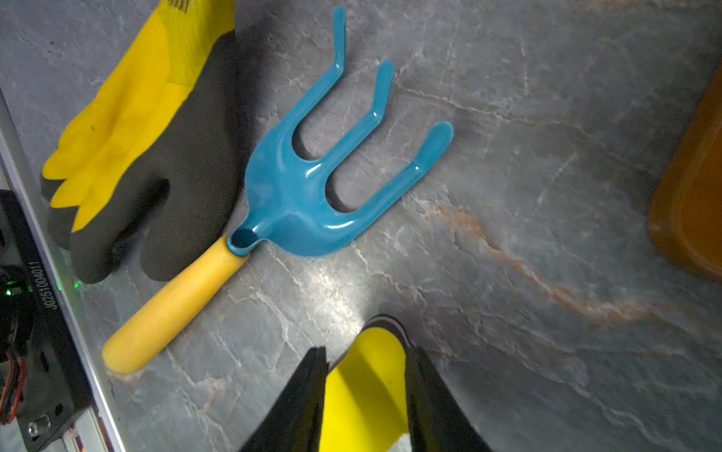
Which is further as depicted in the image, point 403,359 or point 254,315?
point 254,315

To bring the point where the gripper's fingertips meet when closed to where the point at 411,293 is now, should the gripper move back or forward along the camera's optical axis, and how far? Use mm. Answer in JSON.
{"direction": "forward", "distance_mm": 21}

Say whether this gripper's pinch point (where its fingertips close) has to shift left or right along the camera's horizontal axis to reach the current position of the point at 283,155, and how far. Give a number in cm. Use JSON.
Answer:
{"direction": "left", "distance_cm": 4.1}

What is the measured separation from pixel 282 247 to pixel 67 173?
0.502 feet

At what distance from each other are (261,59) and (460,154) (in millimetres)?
123

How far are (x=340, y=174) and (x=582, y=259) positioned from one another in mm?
107

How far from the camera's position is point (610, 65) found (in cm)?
9.7

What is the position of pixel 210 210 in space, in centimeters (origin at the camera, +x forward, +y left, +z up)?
(13.1, 7.9, 0.5)

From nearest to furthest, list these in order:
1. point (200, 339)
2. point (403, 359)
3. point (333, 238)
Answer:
point (403, 359), point (333, 238), point (200, 339)

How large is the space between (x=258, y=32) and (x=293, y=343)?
0.540 feet

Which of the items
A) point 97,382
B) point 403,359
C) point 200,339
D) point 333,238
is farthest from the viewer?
point 97,382

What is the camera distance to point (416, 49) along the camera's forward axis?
4.68 inches

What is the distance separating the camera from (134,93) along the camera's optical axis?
146 millimetres

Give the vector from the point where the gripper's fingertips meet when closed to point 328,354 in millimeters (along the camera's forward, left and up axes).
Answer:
(32, 17, -12)

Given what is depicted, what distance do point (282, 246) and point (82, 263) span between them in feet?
0.453

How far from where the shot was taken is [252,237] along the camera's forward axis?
0.426ft

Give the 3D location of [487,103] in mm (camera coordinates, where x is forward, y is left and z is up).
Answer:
(109, -54, 47)

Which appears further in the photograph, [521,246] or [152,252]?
[152,252]

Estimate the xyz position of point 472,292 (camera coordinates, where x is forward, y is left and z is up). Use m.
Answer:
(0.108, -0.047, -0.029)

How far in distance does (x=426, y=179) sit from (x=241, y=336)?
12.9 centimetres

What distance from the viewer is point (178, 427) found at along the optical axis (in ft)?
0.510

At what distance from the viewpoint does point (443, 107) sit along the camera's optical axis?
11.4 centimetres

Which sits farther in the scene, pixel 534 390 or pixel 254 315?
pixel 254 315

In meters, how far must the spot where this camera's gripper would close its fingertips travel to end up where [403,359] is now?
0.015

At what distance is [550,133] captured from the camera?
102mm

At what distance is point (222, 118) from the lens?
0.401 ft

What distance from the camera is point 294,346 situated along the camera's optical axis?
0.133 m
